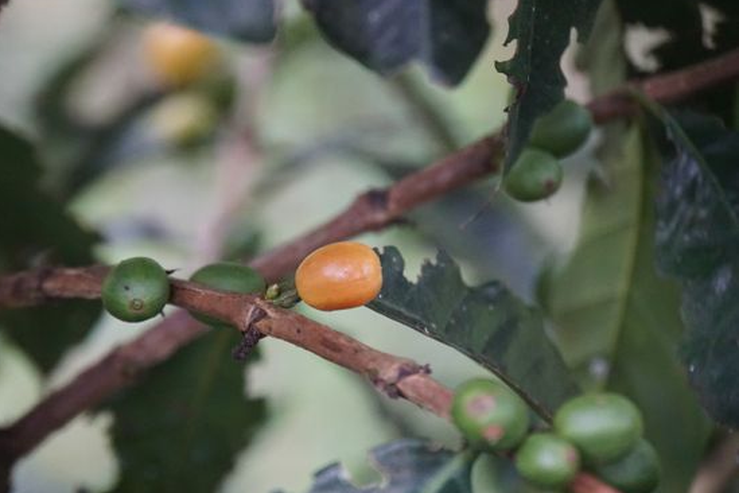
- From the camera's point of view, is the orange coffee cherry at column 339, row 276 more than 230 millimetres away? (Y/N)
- Y
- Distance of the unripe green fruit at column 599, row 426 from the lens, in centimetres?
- 31.2 centimetres
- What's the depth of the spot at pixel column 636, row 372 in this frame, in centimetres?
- 47.6 centimetres
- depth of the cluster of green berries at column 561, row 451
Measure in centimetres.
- 31.0 centimetres
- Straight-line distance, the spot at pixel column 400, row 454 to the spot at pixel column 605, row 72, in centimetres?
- 17.1 centimetres
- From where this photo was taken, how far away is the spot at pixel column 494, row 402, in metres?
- 0.314 metres
